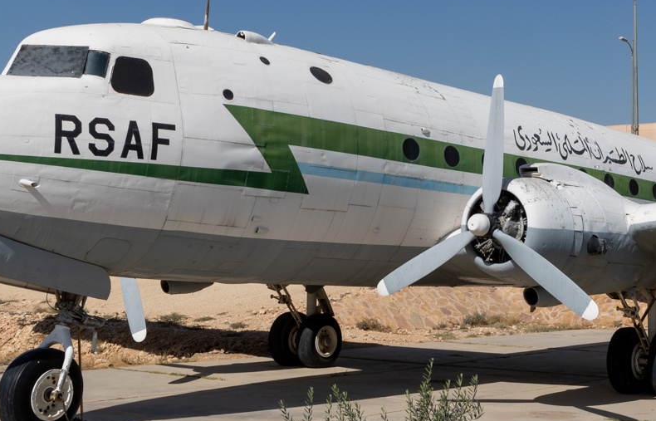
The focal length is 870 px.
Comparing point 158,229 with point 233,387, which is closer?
point 158,229

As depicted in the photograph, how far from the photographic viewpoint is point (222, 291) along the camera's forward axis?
3765 centimetres

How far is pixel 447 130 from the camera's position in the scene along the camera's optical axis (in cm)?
1199

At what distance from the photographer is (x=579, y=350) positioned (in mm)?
18352

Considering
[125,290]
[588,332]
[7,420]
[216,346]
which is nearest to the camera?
[7,420]

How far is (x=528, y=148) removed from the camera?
1256 cm

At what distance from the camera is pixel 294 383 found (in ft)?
43.4

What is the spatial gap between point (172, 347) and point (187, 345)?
11.5 inches

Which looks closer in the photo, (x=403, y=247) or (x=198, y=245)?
(x=198, y=245)

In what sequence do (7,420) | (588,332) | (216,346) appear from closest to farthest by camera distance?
(7,420) → (216,346) → (588,332)

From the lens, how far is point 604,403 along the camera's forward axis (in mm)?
11051

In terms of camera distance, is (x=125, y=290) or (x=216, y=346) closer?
(x=125, y=290)

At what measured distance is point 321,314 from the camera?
1542 centimetres

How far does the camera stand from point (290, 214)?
1024cm

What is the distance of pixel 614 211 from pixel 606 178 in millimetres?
2863

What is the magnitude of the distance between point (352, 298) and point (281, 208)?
1478 centimetres

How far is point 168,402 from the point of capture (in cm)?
1152

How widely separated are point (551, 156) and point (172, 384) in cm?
658

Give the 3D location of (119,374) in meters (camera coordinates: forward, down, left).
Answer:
(14.45, 2.59, 3.25)

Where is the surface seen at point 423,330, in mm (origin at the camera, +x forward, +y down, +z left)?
(23217, 3199, -2560)

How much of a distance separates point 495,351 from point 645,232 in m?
7.75

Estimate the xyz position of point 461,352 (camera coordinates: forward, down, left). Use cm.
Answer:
(1774, 290, -272)

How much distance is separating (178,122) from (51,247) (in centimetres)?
177
